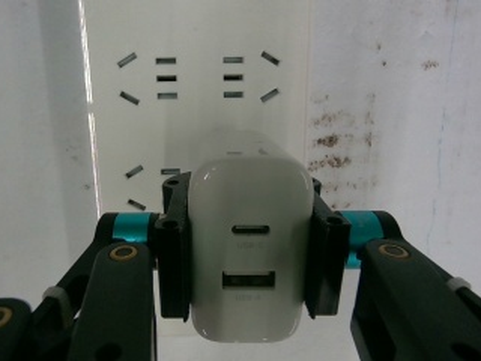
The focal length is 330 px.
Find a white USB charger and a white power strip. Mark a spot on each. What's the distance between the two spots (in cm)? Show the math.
White USB charger: pixel (247, 248), depth ≈ 8.2 cm
White power strip: pixel (197, 98), depth ≈ 12.5 cm
Gap in the image plane ≈ 5.0 cm
Depth gap = 12.5 - 8.2 = 4.3 cm
Total distance = sqrt(gap in the image plane^2 + depth gap^2) = sqrt(5.0^2 + 4.3^2) = 6.6 cm
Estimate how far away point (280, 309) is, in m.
0.09
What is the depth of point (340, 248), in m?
0.08
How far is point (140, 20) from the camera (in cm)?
11.8
